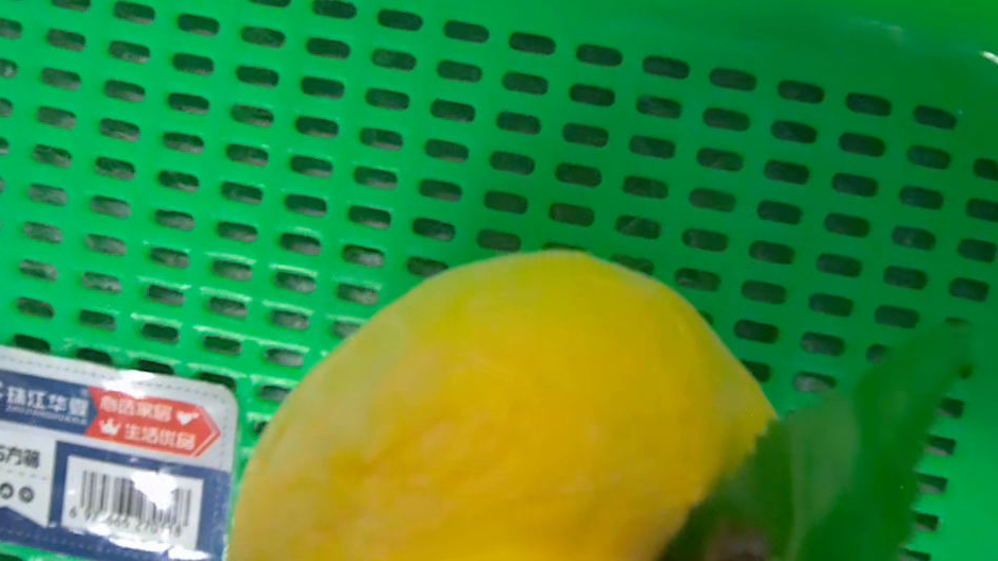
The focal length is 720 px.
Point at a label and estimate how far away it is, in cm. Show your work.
Position in the image: (94, 454)
Edges: (70, 553), (104, 368)
Size in the image = √((104 - 70)² + (553 - 368)²) = 188 px
True size ≈ 3.4 cm
Depth = focal length × true size / size in the image = 720 × 3.4 / 188 = 13.0 cm
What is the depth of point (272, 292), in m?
0.13
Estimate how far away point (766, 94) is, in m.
0.12
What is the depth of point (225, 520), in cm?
13.0
